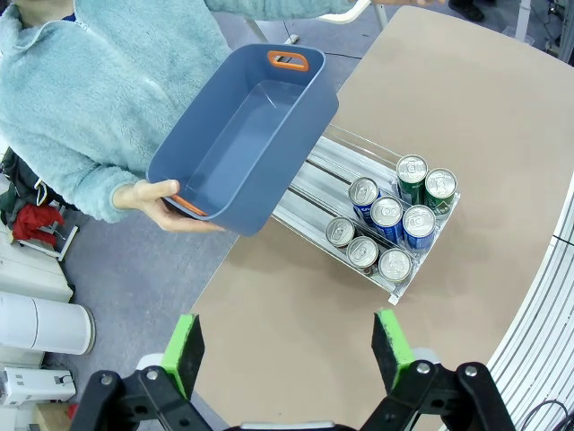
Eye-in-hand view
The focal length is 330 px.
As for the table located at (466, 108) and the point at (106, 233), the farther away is the point at (106, 233).
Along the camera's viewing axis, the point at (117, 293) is 2.01 m out.
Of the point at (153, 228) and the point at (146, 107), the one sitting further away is the point at (153, 228).
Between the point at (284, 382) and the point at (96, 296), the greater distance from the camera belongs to the point at (96, 296).
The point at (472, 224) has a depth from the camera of 0.56 m.
